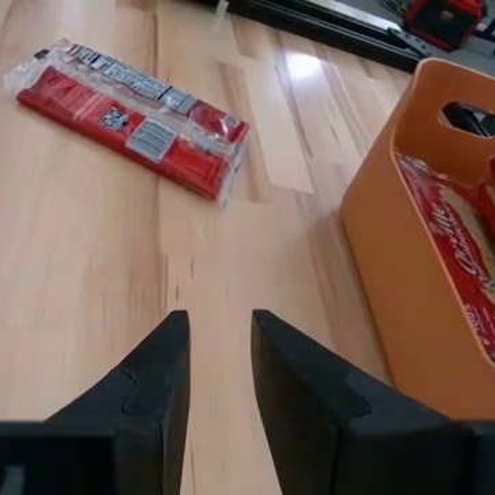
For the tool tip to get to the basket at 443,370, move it 0.121 metres right, 0.082 metres down and 0.095 metres forward.
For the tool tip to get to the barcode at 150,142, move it 0.037 metres left, 0.015 metres up and 0.233 metres forward.
